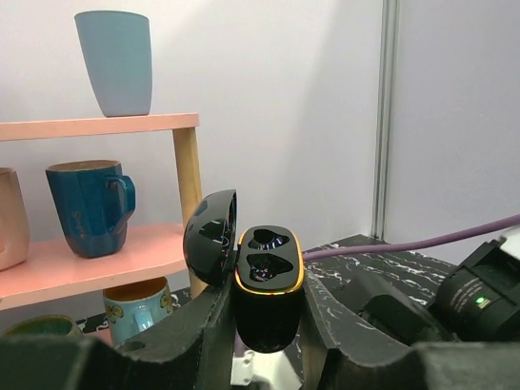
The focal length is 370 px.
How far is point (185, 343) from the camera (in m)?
0.07
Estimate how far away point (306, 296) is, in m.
0.11
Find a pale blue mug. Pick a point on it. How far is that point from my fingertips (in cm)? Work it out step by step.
Where the fingertips would meet: at (267, 280), depth ≈ 14.9 cm
Pale blue mug: at (138, 304), depth ≈ 45.6 cm
Forward = object depth - fingertip depth = 45.6 - 14.9 = 30.7 cm
Right of the fingertips ≈ -16.2 cm
Down from the fingertips ≈ 7.1 cm
Total distance = √(forward² + right² + down²) = √(30.7² + (-16.2)² + 7.1²) = 35.4 cm
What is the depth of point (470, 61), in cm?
80.2
